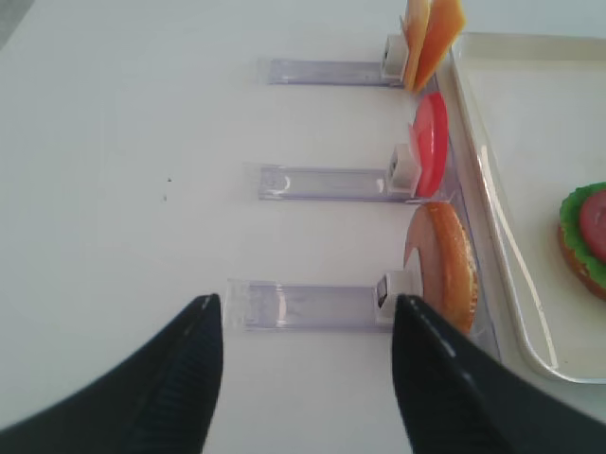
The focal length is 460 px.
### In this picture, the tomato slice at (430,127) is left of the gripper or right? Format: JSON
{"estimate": "right"}

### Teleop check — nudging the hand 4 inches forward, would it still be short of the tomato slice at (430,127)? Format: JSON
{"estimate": true}

